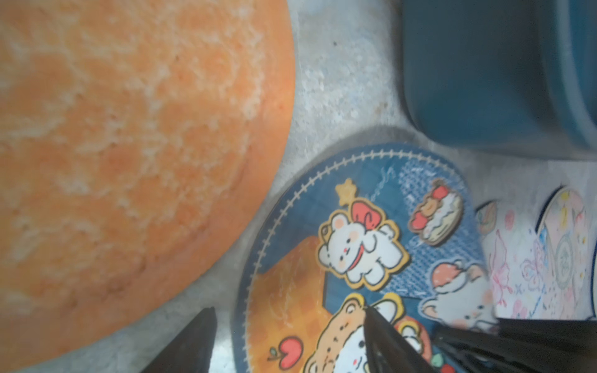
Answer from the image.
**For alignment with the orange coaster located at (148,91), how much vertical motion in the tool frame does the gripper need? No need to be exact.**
up by 3in

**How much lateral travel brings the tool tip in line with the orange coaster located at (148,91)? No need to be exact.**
left by 2in

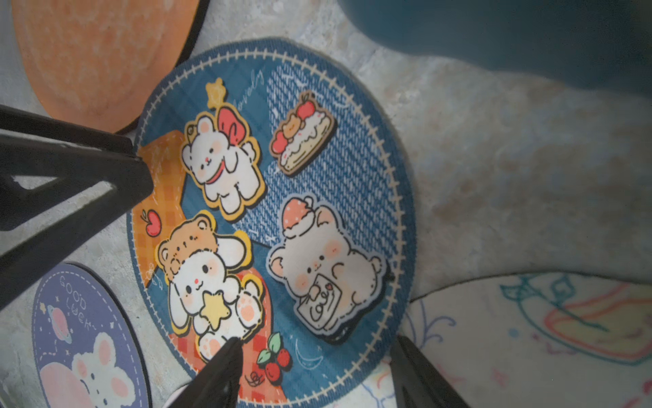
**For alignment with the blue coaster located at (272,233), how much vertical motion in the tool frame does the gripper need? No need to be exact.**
up by 1in

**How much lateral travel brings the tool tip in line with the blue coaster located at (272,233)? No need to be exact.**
left by 1in

